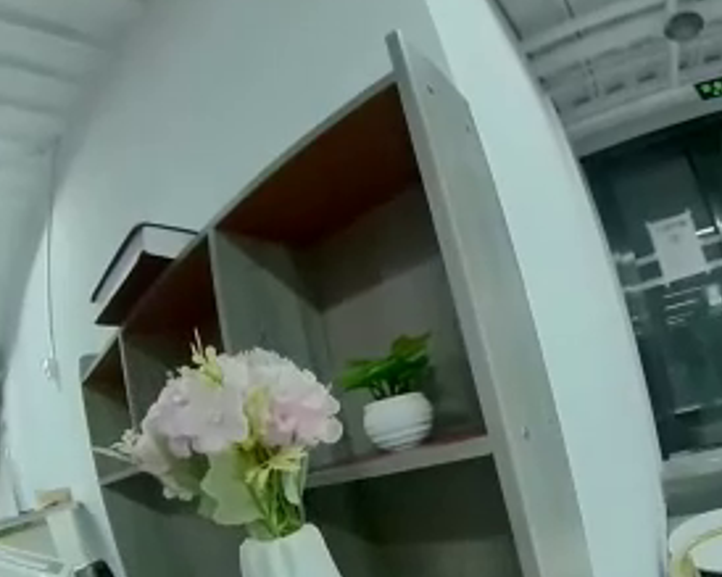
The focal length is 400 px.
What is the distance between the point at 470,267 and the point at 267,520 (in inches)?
7.59

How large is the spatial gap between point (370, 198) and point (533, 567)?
0.401 metres

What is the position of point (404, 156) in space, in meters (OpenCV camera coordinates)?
(0.039, -0.130, 0.407)

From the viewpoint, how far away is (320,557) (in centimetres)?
20.0

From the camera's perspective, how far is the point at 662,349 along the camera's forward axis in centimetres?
227.4

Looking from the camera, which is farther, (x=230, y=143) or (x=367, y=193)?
(x=230, y=143)

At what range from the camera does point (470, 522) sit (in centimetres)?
34.8

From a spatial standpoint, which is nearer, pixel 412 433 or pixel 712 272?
pixel 412 433

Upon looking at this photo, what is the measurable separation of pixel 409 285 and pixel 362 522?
0.281 m

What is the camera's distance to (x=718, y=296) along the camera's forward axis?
2.084 metres

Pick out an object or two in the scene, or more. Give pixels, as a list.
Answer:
- flowers (238, 412)

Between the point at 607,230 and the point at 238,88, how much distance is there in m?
2.767

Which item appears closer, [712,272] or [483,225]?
[483,225]

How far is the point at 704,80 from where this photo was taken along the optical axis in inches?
76.25

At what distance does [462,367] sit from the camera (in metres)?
0.380

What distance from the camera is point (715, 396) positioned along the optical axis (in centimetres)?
199.0

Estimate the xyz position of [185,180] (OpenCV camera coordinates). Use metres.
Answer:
(-0.295, -0.189, 0.706)

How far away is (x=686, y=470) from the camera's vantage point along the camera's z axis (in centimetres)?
204.3
